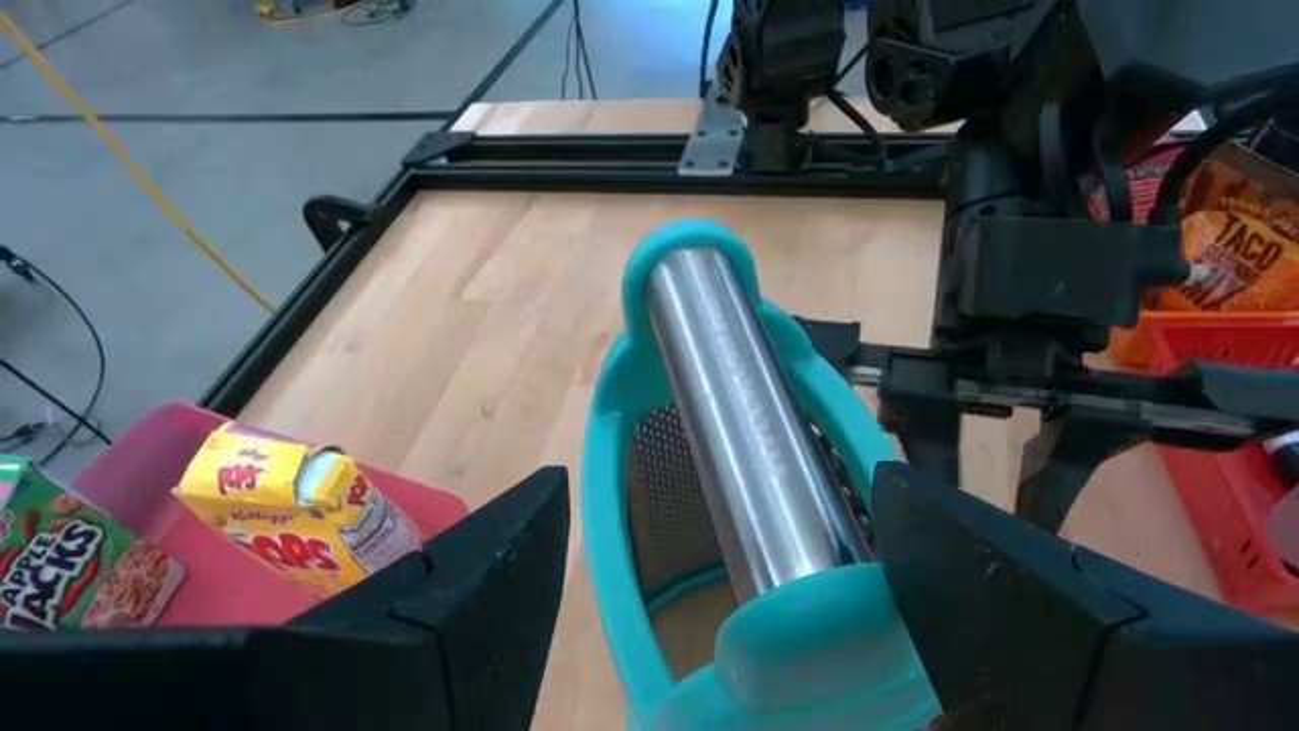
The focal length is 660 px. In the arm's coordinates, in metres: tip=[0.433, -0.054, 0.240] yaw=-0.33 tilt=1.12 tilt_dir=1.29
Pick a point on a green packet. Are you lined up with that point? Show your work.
Green packet: at (88, 577)
Where the gripper would land if lowered vertically: (719, 520)
Gap right in the picture ≈ -0.335 m
Gap up in the picture ≈ 0.100 m, ignoring height (the point only appears below the landing spot because of the viewpoint)
Picture right, in the arm's axes = (cos(yaw), sin(yaw)) = (cos(-0.33), sin(-0.33)) = (0.946, -0.324)
Picture up, in the arm's axes = (-sin(yaw), cos(yaw)) = (0.324, 0.946)
Move = gap right × picture right + gap up × picture up = -0.335 × (0.946, -0.324) + 0.100 × (0.324, 0.946) = (-0.285, 0.203) m
New position = tip + move = (0.433, -0.054) + (-0.285, 0.203) = (0.148, 0.149) m
Distance to move = √((-0.285)² + 0.203²) = 0.350 m
Lined up (within 0.02 m)? 0.350 ≥ 0.02, so no
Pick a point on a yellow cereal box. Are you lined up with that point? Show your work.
Yellow cereal box: at (281, 494)
Where the gripper would land if lowered vertically: (719, 520)
Gap right in the picture ≈ -0.185 m
Gap up in the picture ≈ 0.093 m
Picture right, in the arm's axes = (cos(yaw), sin(yaw)) = (cos(-0.33), sin(-0.33)) = (0.946, -0.324)
Picture up, in the arm's axes = (-sin(yaw), cos(yaw)) = (0.324, 0.946)
Move = gap right × picture right + gap up × picture up = -0.185 × (0.946, -0.324) + 0.093 × (0.324, 0.946) = (-0.145, 0.148) m
New position = tip + move = (0.433, -0.054) + (-0.145, 0.148) = (0.288, 0.094) m
Distance to move = √((-0.145)² + 0.148²) = 0.207 m
Lined up (within 0.02 m)? 0.207 ≥ 0.02, so no
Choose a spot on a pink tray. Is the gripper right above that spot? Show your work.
Pink tray: at (236, 591)
Where the gripper would land if lowered vertically: (719, 520)
Gap right in the picture ≈ -0.293 m
Gap up in the picture ≈ 0.115 m, ignoring height (the point only appears below the landing spot because of the viewpoint)
Picture right, in the arm's axes = (cos(yaw), sin(yaw)) = (cos(-0.33), sin(-0.33)) = (0.946, -0.324)
Picture up, in the arm's axes = (-sin(yaw), cos(yaw)) = (0.324, 0.946)
Move = gap right × picture right + gap up × picture up = -0.293 × (0.946, -0.324) + 0.115 × (0.324, 0.946) = (-0.240, 0.204) m
New position = tip + move = (0.433, -0.054) + (-0.240, 0.204) = (0.193, 0.150) m
Distance to move = √((-0.240)² + 0.204²) = 0.315 m
Lined up (within 0.02 m)? 0.315 ≥ 0.02, so no
